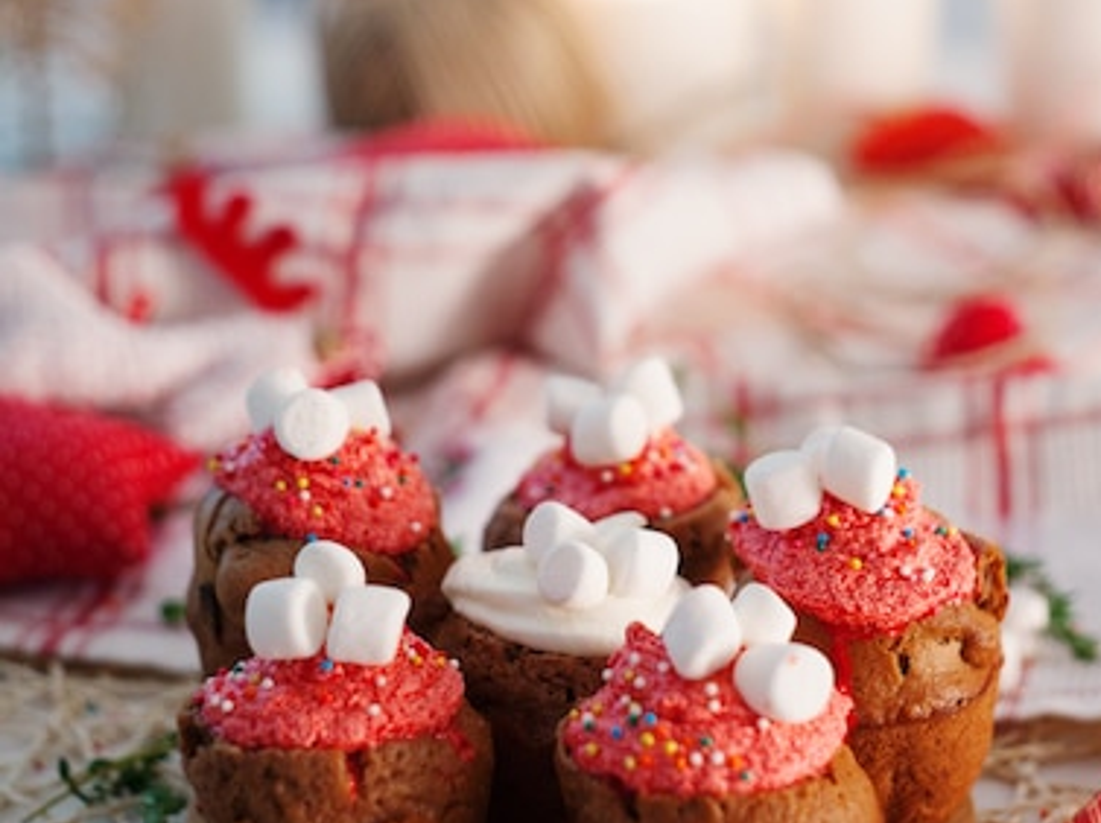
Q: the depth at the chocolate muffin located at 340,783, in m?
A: 0.755
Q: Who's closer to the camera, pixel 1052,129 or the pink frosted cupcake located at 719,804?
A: pink frosted cupcake located at 719,804
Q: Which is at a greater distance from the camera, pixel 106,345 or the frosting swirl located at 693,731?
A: pixel 106,345
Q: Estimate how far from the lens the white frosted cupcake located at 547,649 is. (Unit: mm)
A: 803
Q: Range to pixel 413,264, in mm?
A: 1152
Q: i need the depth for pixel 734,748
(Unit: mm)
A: 739
